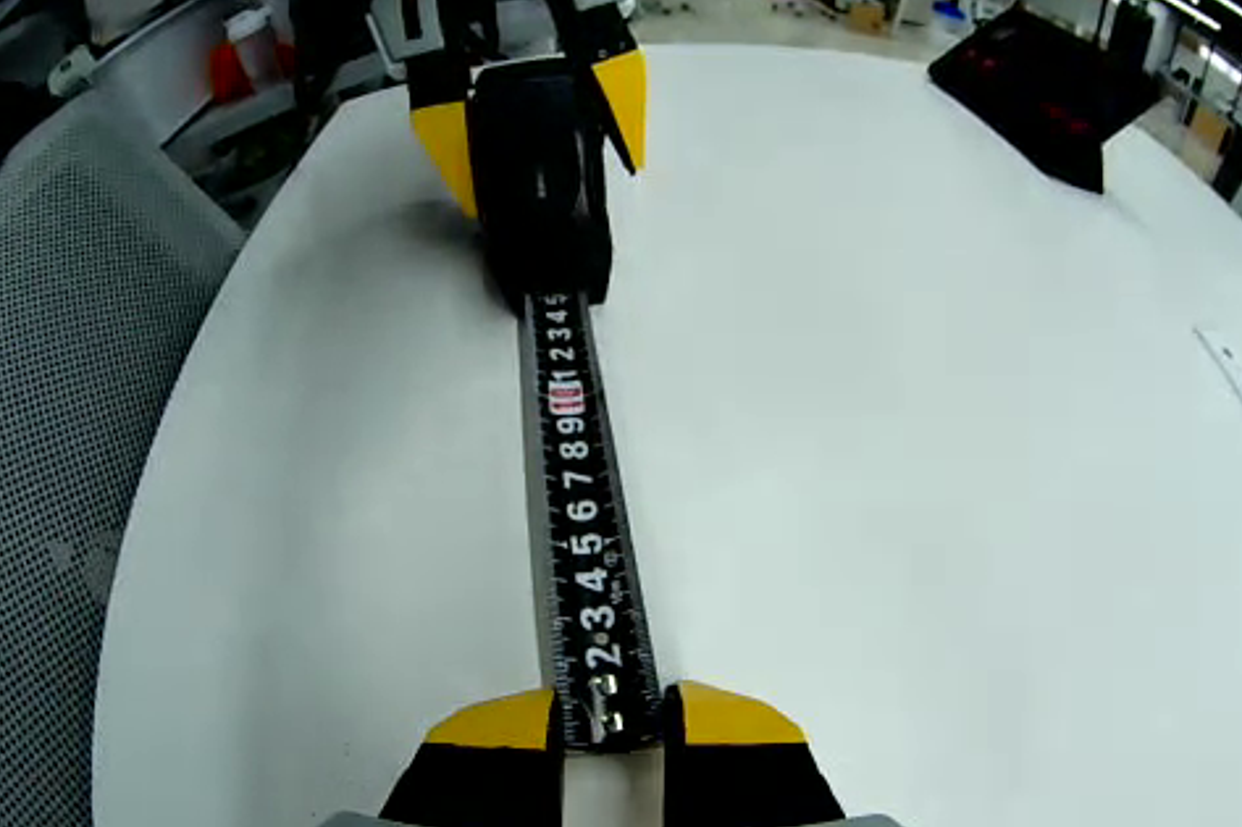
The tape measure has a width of 2.4 centimeters.
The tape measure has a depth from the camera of 11.5 centimeters.
